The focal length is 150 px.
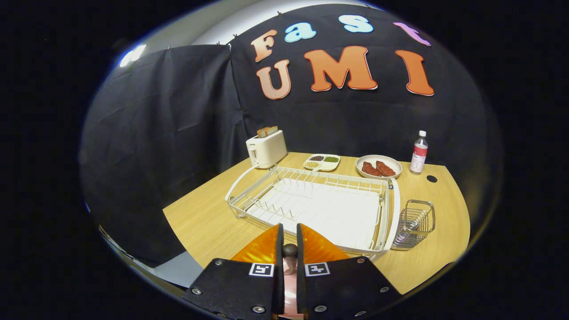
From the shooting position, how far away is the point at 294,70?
654 millimetres

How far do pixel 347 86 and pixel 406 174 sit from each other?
20.62 inches

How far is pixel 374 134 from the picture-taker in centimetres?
60.1

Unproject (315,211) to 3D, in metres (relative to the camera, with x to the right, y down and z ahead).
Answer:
(0.071, 0.135, 0.356)

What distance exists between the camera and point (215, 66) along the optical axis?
2.402 ft

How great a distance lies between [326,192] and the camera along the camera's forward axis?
0.426m

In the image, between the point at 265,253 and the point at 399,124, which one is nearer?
the point at 265,253

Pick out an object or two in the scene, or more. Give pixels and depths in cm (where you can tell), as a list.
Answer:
- spoon (290,255)
- rack (310,202): 39.3 cm
- wire basket (414,224)

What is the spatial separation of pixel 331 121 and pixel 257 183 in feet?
1.740

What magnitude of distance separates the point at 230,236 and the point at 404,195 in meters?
0.505

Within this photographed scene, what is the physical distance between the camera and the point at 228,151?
1.042 m

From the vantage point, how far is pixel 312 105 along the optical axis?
0.716m

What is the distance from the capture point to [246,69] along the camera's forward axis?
2.645 ft

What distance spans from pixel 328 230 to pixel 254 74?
109.3 cm

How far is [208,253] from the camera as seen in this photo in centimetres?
24.9

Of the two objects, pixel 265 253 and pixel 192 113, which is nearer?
pixel 265 253

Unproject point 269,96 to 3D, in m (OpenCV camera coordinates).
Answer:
(-0.123, -0.519, 0.840)
